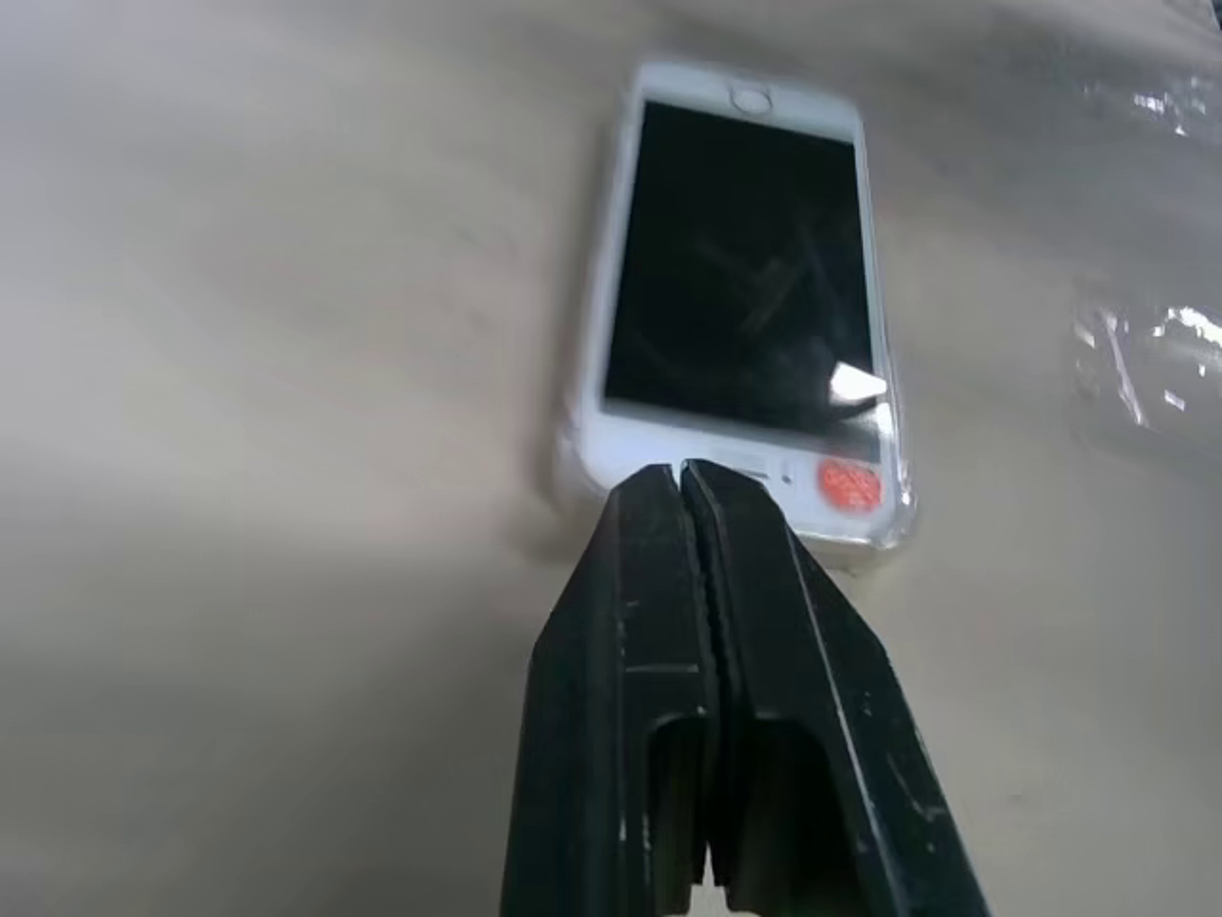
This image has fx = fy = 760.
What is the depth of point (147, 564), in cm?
10.0
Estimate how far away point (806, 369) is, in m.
0.133
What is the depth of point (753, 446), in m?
0.122
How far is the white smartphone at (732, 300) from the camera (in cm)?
14.3
